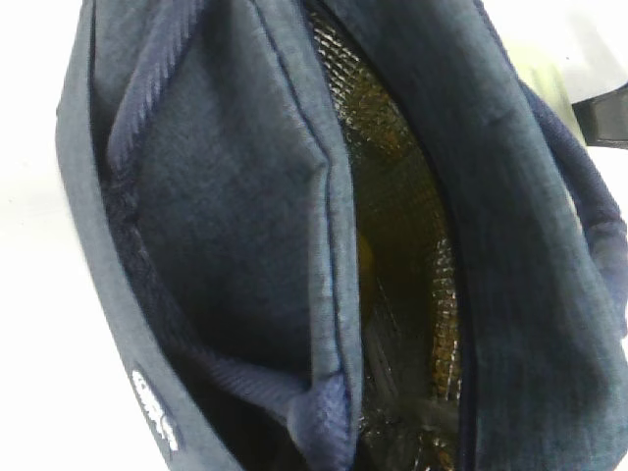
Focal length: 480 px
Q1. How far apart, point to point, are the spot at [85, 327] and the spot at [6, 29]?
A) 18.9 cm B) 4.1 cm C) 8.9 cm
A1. A) 18.9 cm

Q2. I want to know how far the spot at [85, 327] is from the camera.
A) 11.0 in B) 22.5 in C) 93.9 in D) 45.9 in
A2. A) 11.0 in

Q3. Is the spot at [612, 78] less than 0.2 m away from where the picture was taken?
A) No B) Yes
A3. A) No

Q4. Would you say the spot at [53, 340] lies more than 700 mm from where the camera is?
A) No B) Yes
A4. A) No

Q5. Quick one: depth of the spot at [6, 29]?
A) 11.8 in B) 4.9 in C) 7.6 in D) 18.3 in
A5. A) 11.8 in

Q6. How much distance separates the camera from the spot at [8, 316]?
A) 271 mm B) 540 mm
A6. A) 271 mm

